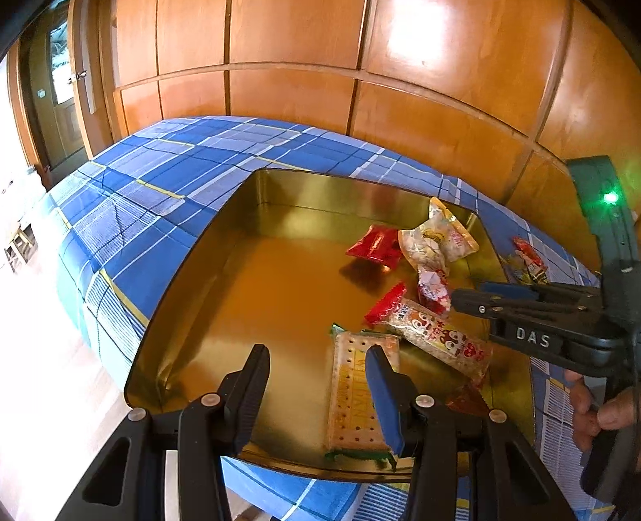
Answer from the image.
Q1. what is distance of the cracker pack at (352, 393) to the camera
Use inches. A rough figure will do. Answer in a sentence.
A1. The depth of the cracker pack at (352, 393) is 6 inches.

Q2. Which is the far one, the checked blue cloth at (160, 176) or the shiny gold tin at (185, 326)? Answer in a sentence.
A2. Of the checked blue cloth at (160, 176) and the shiny gold tin at (185, 326), the one farther from the camera is the checked blue cloth.

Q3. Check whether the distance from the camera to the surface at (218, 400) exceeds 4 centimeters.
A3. Yes.

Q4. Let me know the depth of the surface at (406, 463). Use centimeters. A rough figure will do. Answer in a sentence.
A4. The surface at (406, 463) lies at roughly 13 centimeters from the camera.

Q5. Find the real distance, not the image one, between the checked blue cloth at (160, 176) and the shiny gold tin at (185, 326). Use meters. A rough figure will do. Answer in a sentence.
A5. The straight-line distance between the checked blue cloth at (160, 176) and the shiny gold tin at (185, 326) is 0.32 meters.

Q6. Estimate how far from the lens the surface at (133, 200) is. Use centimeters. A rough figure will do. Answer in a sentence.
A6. The range from the camera to the surface at (133, 200) is 31 centimeters.

